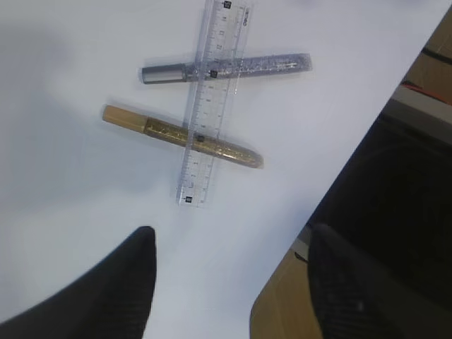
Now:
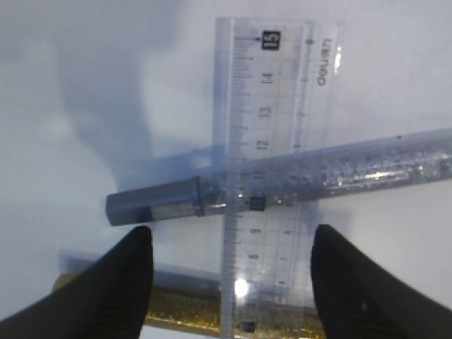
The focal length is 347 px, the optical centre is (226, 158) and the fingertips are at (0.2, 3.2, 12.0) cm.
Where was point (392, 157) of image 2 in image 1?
[267, 59]
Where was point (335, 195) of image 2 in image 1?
[243, 74]
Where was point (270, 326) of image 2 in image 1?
[211, 140]
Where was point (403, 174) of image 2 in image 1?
[270, 68]
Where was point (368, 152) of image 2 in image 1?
[259, 57]
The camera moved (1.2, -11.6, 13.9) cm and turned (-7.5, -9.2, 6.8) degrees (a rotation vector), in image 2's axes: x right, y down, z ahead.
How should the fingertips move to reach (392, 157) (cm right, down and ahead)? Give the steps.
In image 1: (267, 59)
Lens distortion: small
Without the rotation = (267, 59) rotated by (7.5, 9.2, -6.8) degrees = (313, -4)
Parallax in y = -4 - 157 = -161 px
Pixels from centre = -4 - 158 = -162 px
Depth = (focal length * move down - pixels from centre * move ahead) / parallax = (347 * (-11.6) - (-162) * 13.9) / (-161) = (-4025.2 - (-2251.8)) / (-161) = -1773.4 / (-161) = 11.0 cm
Right of the camera = (x - centre x) * depth / focal length = (392 - 226) * 11.0 / 347 = 5.3 cm
Down from the camera = (y - centre y) * depth / focal length = (157 - 158) * 11.0 / 347 = 0.0 cm
From the fingertips = (right, down, depth) - fingertips = (5.3, 0.0, 11.0) - (0.2, 3.2, 12.0) = (5.1, -3.2, -1.0) cm
Between the fingers? no
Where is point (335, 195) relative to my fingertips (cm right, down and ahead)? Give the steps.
In image 1: (243, 74)
Lens distortion: small
Without the rotation = (243, 74) rotated by (7.5, 9.2, -6.8) degrees = (288, 17)
Parallax in y = 17 - 195 = -178 px
Pixels from centre = 17 - 158 = -141 px
Depth = (focal length * move down - pixels from centre * move ahead) / parallax = (347 * (-11.6) - (-141) * 13.9) / (-178) = (-4025.2 - (-1959.9)) / (-178) = -2065.3 / (-178) = 11.6 cm
Right of the camera = (x - centre x) * depth / focal length = (335 - 226) * 11.6 / 347 = 3.6 cm
Down from the camera = (y - centre y) * depth / focal length = (195 - 158) * 11.6 / 347 = 1.2 cm
From the fingertips = (right, down, depth) - fingertips = (3.6, 1.2, 11.6) - (0.2, 3.2, 12.0) = (3.4, -2.0, -0.4) cm
Between the fingers? no
